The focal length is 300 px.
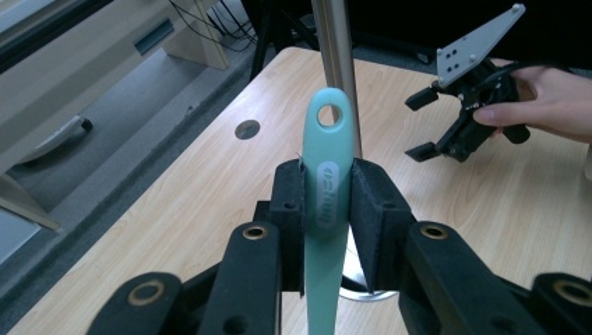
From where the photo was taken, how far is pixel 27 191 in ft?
5.131

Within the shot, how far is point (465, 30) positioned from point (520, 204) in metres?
1.252

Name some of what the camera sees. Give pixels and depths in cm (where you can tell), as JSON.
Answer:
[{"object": "steel pole", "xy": [338, 48]}, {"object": "teal handle", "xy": [328, 140], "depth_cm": 9.9}]

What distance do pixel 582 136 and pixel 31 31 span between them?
1.178m

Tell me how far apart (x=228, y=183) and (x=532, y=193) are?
43.3 centimetres

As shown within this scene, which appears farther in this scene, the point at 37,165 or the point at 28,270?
the point at 37,165

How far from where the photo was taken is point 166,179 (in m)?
0.543

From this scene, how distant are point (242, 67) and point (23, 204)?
1.251 meters

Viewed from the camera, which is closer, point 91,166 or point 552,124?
point 552,124

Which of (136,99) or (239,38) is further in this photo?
(239,38)

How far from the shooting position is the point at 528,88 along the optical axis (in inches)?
13.13

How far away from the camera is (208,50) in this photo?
177.9 centimetres

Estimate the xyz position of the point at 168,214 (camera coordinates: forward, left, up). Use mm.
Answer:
(496, 210, -76)

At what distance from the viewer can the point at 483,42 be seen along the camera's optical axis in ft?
0.995

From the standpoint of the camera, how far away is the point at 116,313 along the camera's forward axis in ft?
0.167

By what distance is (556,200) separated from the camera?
1.223ft

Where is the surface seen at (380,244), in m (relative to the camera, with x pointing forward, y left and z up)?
(0.079, -0.022, -0.020)

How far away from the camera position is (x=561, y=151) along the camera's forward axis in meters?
0.407
